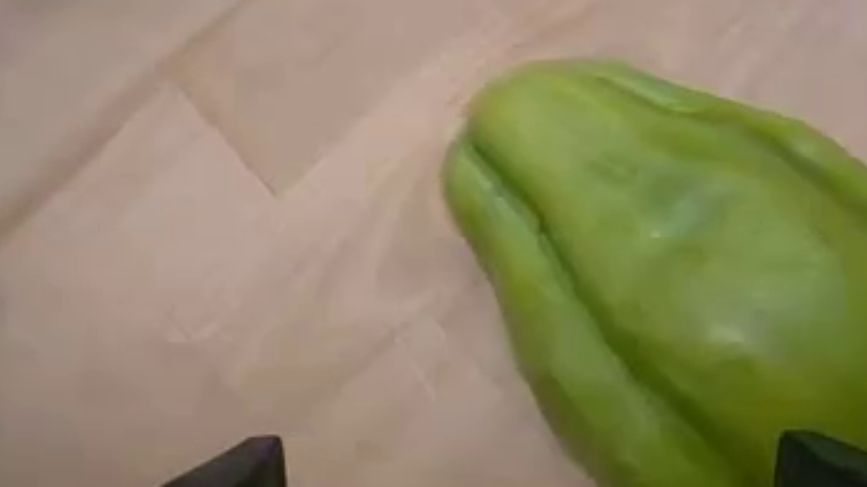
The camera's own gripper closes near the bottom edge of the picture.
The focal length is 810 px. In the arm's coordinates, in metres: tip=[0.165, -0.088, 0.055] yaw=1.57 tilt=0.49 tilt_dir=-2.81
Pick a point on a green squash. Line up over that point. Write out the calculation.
Green squash: at (713, 263)
Where the gripper would land: (553, 459)
Gap right in the picture ≈ 0.030 m
Gap up in the picture ≈ 0.034 m
Picture right, in the arm's axes = (cos(yaw), sin(yaw)) = (cos(1.57), sin(1.57)) = (0.001, 1.000)
Picture up, in the arm's axes = (-sin(yaw), cos(yaw)) = (-1.000, 0.001)
Move = gap right * picture right + gap up * picture up = 0.030 * (0.001, 1.000) + 0.034 * (-1.000, 0.001) = (-0.034, 0.030) m
Goal = tip + move = (0.165, -0.088) + (-0.034, 0.030) = (0.131, -0.058) m
Length of the move = sqrt((-0.034)^2 + 0.030^2) = 0.045 m
Lined up already (within 0.02 m)? 0.045 >= 0.02, so no
